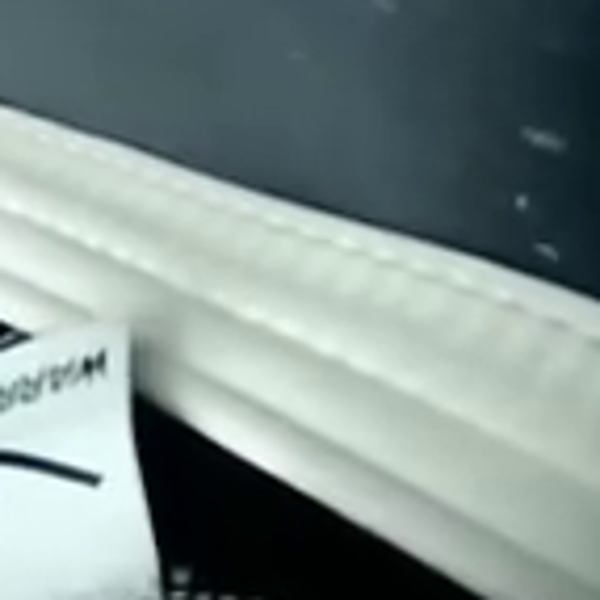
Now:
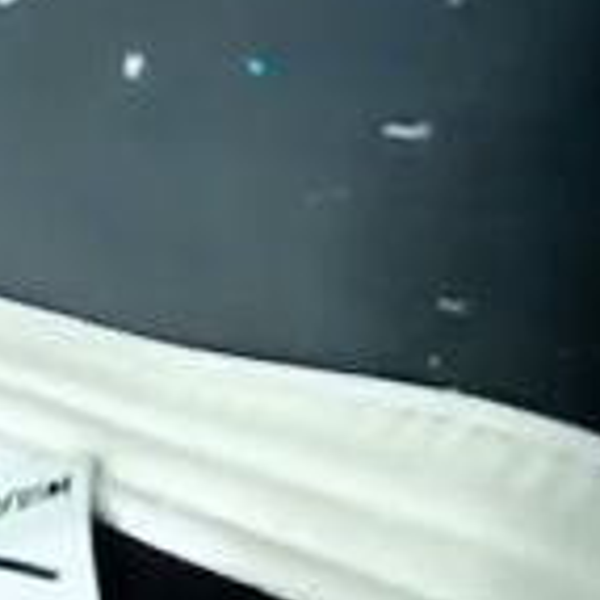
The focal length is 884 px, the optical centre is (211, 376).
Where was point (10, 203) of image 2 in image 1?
[26, 11]
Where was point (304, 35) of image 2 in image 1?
out of view
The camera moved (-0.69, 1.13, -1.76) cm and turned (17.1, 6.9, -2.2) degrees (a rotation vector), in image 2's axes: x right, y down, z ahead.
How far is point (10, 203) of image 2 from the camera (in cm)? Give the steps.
Same point in image 1: (26, 11)
Lens distortion: too large to triangulate
Depth ≈ 14.5 cm
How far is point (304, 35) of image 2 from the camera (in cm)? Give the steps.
Same point in image 1: out of view, so can't triangulate
Depth ≈ 9.6 cm
